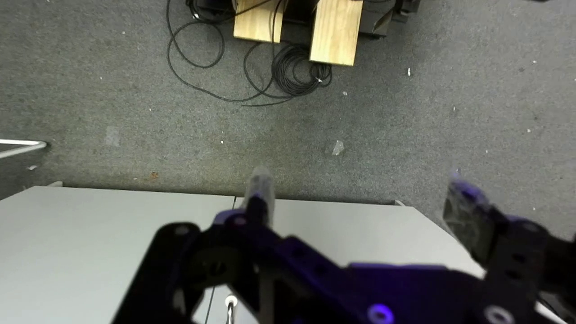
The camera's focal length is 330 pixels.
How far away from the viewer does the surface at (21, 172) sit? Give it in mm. 1143 mm
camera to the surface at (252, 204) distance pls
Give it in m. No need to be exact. 0.13 m
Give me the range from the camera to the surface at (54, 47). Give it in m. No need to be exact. 1.08 m
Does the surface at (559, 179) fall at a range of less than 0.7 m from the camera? no
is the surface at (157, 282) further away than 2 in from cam yes
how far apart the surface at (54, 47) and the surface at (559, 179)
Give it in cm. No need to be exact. 191 cm
